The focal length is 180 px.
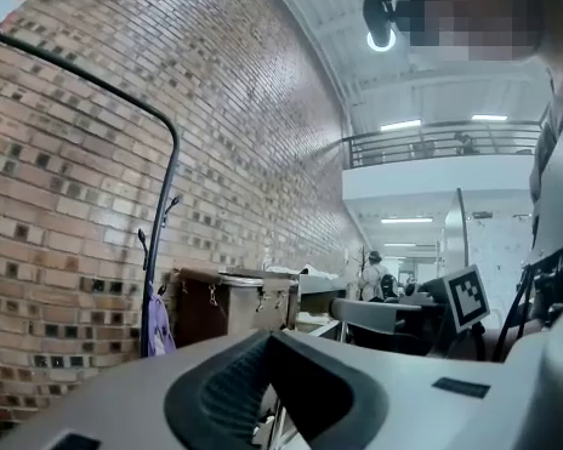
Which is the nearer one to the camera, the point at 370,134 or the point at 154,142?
the point at 154,142

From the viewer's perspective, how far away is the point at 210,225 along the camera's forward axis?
3.004ft

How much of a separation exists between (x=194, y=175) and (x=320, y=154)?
2054 mm

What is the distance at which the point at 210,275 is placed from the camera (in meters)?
0.53

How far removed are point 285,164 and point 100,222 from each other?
1.43 metres

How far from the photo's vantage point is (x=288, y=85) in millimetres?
1797

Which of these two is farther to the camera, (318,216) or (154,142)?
(318,216)

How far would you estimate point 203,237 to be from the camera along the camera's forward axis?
2.863ft

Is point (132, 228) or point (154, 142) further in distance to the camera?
point (154, 142)

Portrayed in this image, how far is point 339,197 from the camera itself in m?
3.18

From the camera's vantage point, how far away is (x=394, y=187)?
9.784 ft

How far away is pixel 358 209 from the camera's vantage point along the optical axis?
3.81 metres

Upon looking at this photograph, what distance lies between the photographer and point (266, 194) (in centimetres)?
135.2

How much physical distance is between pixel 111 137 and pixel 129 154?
0.10 metres

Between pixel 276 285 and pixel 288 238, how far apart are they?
40.10 inches

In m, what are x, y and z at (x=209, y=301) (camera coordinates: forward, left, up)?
(0.539, 0.235, -0.249)

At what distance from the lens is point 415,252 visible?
4748 millimetres

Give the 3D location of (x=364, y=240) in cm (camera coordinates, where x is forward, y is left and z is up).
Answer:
(519.0, -246.4, -44.3)

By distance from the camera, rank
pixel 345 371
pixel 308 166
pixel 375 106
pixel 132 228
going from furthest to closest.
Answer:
pixel 375 106 → pixel 308 166 → pixel 132 228 → pixel 345 371

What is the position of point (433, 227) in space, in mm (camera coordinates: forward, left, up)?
(3957, -3865, 2)

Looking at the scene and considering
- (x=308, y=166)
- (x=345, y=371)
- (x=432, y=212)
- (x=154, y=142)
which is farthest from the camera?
(x=432, y=212)

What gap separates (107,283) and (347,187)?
3.62 meters

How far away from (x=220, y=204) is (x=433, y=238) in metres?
5.80
